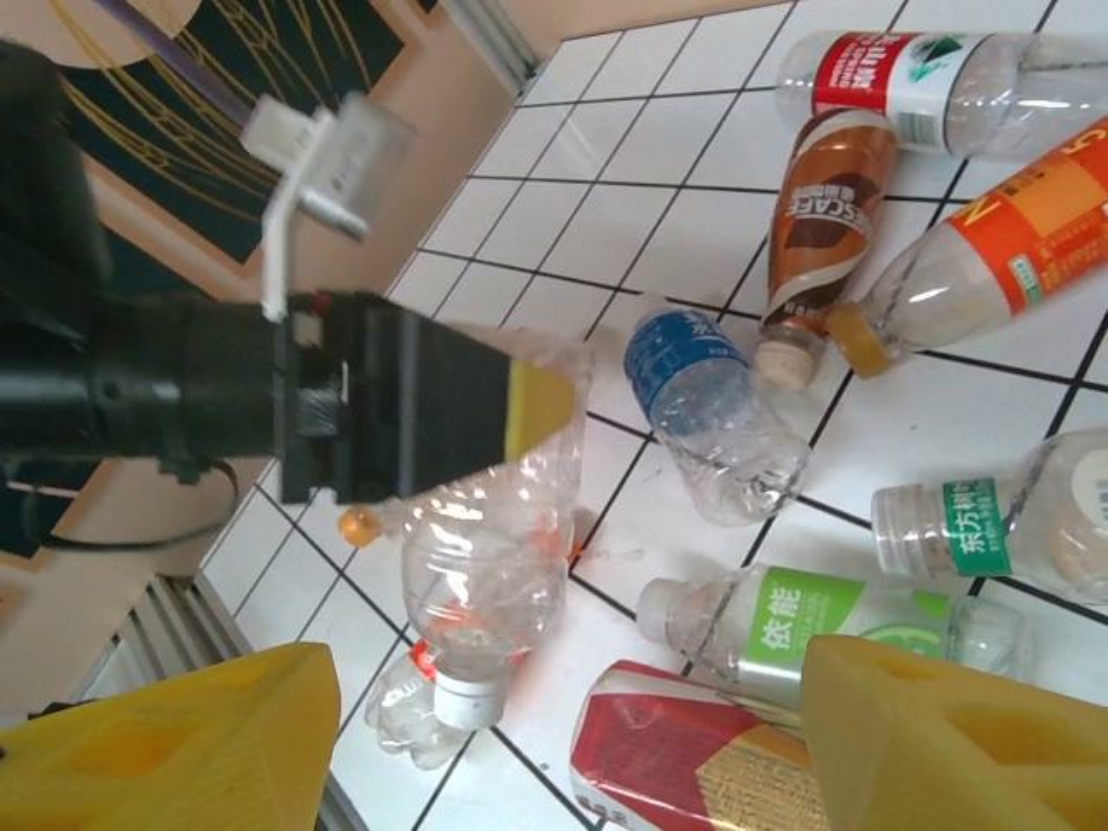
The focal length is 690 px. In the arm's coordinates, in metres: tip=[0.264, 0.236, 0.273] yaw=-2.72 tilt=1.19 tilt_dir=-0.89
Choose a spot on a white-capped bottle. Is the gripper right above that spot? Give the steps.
White-capped bottle: pixel (1032, 523)
Going straight down, the gripper lands: below the image
Gap right in the image ≈ 0.077 m
Gap up in the image ≈ 0.094 m
Image right, in the arm's axes = (cos(yaw), sin(yaw)) = (cos(-2.72), sin(-2.72)) = (-0.912, -0.409)
Image up, in the arm's axes = (-sin(yaw), cos(yaw)) = (0.409, -0.912)
Move = gap right × image right + gap up × image up = 0.077 × (-0.912, -0.409) + 0.094 × (0.409, -0.912) = (-0.032, -0.117) m
Goal = tip + move = (0.264, 0.236) + (-0.032, -0.117) = (0.232, 0.119) m
Distance to move = √((-0.032)² + (-0.117)²) = 0.121 m
Lined up (within 0.02 m)? 0.121 ≥ 0.02, so no
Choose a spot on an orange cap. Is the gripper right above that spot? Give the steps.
Orange cap: pixel (852, 333)
Going straight down, the gripper lands: below the image
Gap right in the image ≈ 0.042 m
Gap up in the image ≈ 0.217 m
Image right, in the arm's axes = (cos(yaw), sin(yaw)) = (cos(-2.72), sin(-2.72)) = (-0.912, -0.409)
Image up, in the arm's axes = (-sin(yaw), cos(yaw)) = (0.409, -0.912)
Move = gap right × image right + gap up × image up = 0.042 × (-0.912, -0.409) + 0.217 × (0.409, -0.912) = (0.050, -0.215) m
Goal = tip + move = (0.264, 0.236) + (0.050, -0.215) = (0.314, 0.021) m
Distance to move = √(0.050² + (-0.215)²) = 0.221 m
Lined up (within 0.02 m)? 0.221 ≥ 0.02, so no
